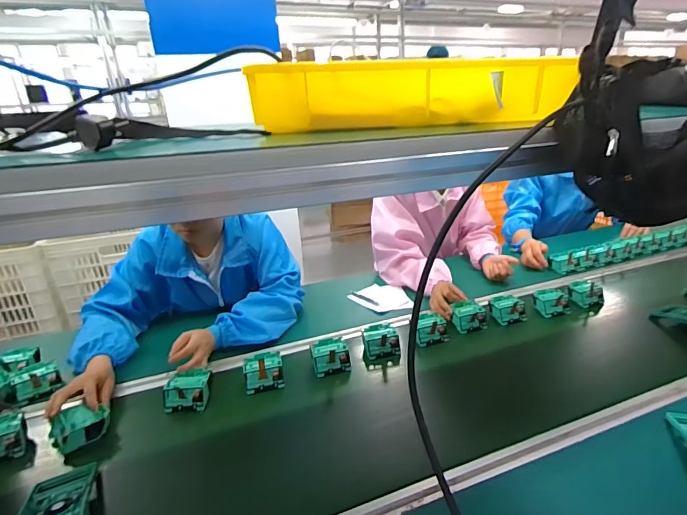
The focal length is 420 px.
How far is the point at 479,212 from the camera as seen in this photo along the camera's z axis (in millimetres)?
1347

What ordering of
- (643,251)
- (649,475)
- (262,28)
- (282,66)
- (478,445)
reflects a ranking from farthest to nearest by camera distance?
1. (262,28)
2. (643,251)
3. (478,445)
4. (649,475)
5. (282,66)

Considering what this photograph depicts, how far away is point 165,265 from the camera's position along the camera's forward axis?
3.474 ft

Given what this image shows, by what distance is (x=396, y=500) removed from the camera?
1.916 feet

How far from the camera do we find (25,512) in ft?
2.036

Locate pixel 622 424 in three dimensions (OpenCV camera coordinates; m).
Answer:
(0.463, 0.277, 0.663)

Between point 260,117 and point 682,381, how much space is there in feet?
2.929

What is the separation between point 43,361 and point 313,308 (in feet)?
2.477

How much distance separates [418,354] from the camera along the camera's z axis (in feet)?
2.994

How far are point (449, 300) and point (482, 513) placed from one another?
20.72 inches

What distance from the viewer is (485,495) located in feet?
1.876

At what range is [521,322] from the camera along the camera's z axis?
97.2 centimetres

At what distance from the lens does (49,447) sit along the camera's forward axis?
0.757 metres

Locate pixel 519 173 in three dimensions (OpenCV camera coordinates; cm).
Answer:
(21.5, -10.2, 49.6)

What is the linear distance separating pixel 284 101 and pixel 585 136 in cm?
33.5

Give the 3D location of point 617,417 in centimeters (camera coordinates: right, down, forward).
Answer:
(47.5, 27.6, 69.2)

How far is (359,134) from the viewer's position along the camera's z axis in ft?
1.809

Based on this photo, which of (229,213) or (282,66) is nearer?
(282,66)

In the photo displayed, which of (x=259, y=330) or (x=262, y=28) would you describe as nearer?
(x=259, y=330)

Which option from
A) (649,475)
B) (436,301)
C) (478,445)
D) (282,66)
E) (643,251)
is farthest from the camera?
(643,251)

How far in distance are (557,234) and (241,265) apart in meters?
1.145

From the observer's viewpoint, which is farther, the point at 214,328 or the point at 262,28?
the point at 262,28

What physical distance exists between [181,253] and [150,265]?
0.085 meters
